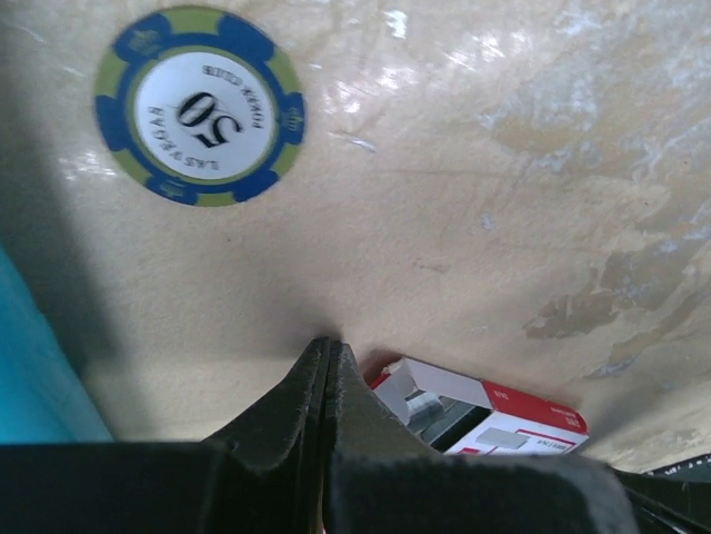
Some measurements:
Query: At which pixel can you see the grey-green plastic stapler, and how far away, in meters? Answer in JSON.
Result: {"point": null, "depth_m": null}
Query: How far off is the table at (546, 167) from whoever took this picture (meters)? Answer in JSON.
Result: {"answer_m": 0.124}
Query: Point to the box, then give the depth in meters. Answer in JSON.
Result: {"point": [478, 409], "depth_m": 0.170}
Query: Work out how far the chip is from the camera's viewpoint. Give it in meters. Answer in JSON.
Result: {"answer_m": 0.092}
